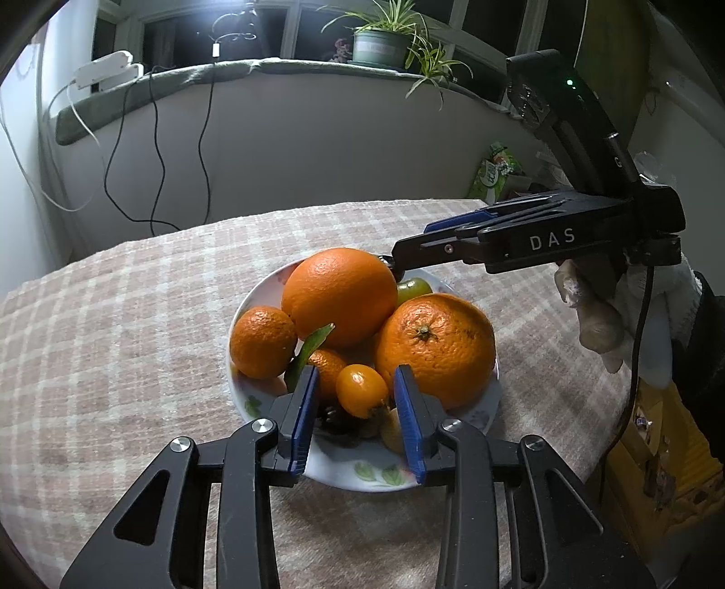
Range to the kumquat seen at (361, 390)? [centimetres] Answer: ~12.4 centimetres.
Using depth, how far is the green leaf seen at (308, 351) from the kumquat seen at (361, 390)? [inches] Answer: ~1.4 inches.
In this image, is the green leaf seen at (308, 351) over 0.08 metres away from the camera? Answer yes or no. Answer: Yes.
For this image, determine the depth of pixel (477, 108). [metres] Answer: ~0.614 metres.
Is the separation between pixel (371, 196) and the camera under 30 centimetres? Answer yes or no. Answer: No.
